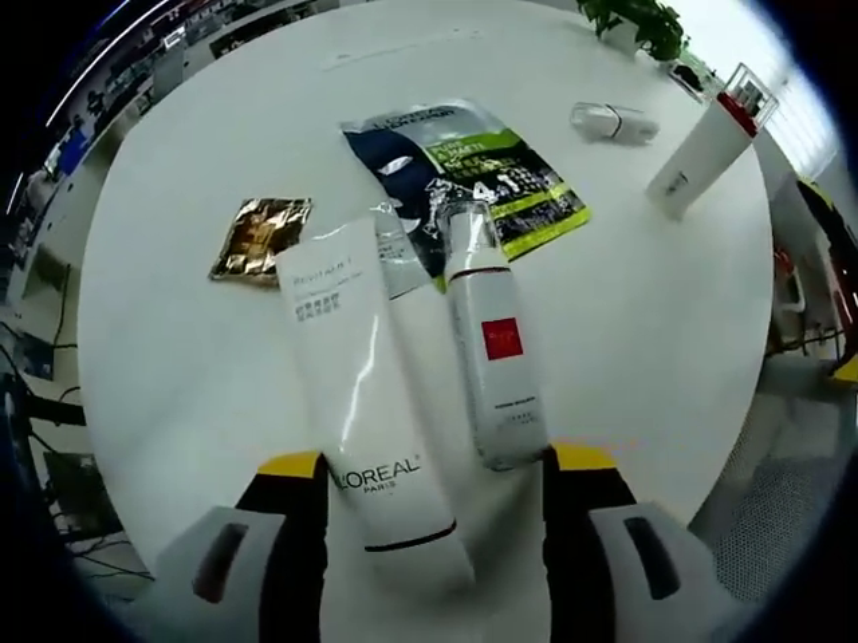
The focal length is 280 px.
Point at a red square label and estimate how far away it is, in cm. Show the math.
Pixel: (492, 355)
Opposite edges: (498, 318), (506, 358)
Size in the image = sqrt((506 - 498)^2 + (358 - 318)^2) = 41 px
True size: about 1.6 cm
Depth = focal length * true size / size in the image = 280 * 1.6 / 41 = 10.9 cm
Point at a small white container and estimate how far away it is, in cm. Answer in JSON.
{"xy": [614, 121], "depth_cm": 17.5}
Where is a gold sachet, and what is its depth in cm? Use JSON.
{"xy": [262, 235], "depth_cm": 15.1}
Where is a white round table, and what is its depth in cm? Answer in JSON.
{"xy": [201, 389], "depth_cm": 12.5}
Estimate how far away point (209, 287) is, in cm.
14.3
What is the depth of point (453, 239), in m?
0.13
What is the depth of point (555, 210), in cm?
16.2
